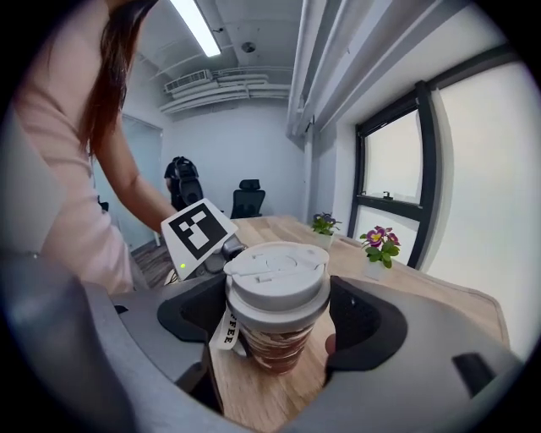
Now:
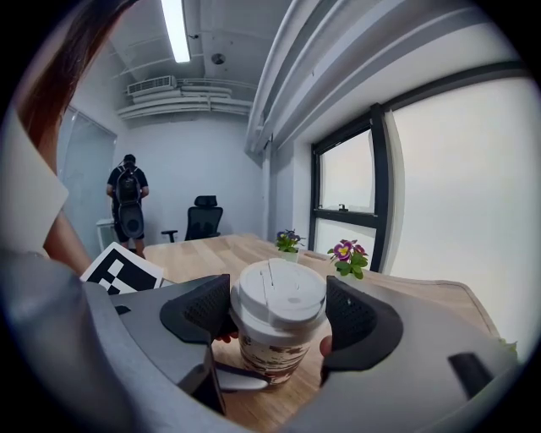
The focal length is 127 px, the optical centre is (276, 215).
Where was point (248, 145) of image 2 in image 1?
[290, 128]
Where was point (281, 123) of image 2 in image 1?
[322, 105]
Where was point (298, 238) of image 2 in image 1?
[334, 222]
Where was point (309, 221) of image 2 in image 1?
[351, 207]
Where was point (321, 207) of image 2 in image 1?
[365, 194]
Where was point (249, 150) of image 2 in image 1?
[291, 133]
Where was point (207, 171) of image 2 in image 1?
[250, 156]
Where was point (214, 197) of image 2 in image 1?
[257, 181]
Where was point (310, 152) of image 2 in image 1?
[354, 134]
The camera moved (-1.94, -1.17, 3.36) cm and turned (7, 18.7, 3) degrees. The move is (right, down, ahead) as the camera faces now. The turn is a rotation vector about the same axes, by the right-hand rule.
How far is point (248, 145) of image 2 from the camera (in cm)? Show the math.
Same point in image 1: (290, 128)
Lens distortion: too large to triangulate
Estimated depth ~ 206.7 cm
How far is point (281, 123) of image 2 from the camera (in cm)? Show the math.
Same point in image 1: (322, 105)
Lens distortion: too large to triangulate
Estimated depth ~ 144.6 cm
